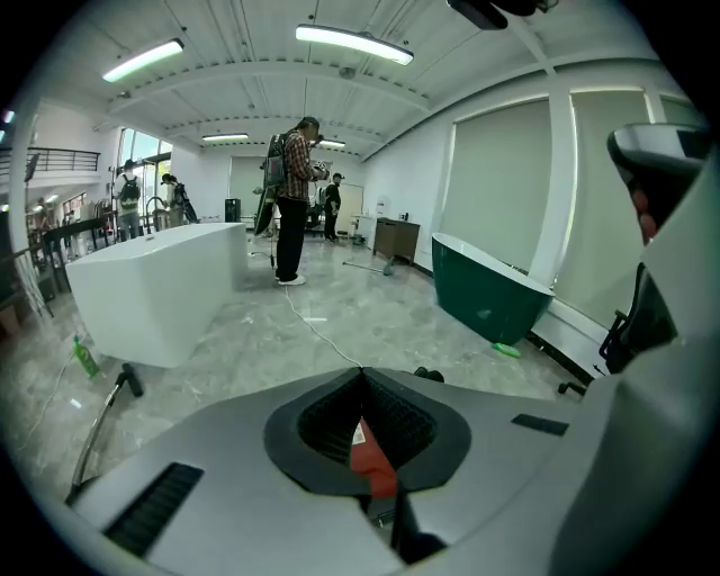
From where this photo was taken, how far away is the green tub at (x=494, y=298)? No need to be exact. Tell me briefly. That's 106 cm.
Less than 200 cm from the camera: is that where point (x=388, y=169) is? nope
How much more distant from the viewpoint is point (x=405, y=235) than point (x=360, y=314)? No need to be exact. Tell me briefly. Point (x=405, y=235) is farther by 142 cm.
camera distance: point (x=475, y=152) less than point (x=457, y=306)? nope
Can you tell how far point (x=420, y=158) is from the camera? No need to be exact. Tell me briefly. Close to 258 cm.
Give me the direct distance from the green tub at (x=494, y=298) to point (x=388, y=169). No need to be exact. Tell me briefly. It's about 390 cm.
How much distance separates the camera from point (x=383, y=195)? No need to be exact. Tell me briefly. I'd say 392 cm.
